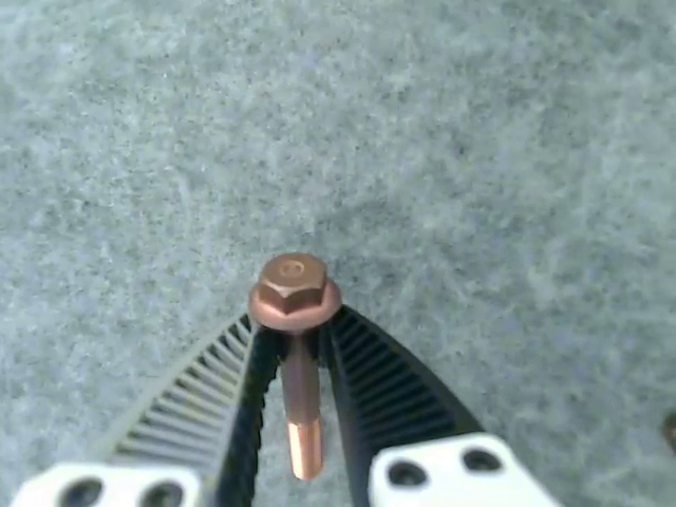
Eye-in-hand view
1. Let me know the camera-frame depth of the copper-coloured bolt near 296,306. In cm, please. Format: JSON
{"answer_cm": 10.6}
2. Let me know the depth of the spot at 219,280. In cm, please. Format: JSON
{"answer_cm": 14.6}
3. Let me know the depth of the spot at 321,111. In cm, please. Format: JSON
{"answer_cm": 14.1}
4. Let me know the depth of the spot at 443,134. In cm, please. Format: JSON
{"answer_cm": 14.2}
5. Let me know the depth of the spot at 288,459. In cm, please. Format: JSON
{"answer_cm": 15.1}
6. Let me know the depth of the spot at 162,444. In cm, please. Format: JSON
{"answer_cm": 8.0}
